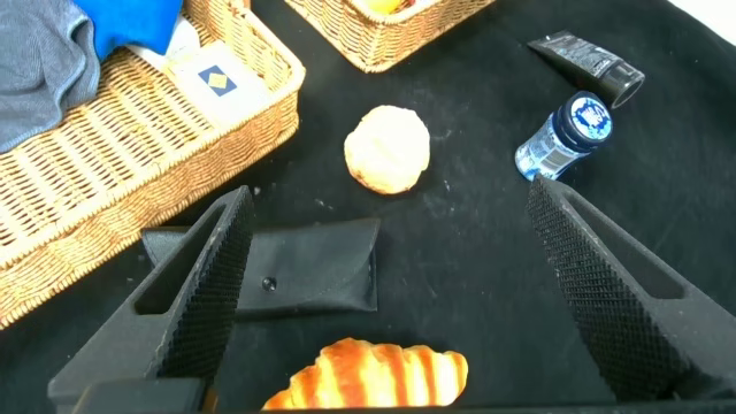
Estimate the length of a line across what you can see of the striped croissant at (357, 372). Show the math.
Physical size: about 12.2 cm
Opposite edges: (297, 374), (467, 370)
Size in pixels = sqrt((467 - 297)^2 + (374 - 370)^2) = 170 px
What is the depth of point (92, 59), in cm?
29.7
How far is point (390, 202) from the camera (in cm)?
34.1
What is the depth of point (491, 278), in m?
0.327
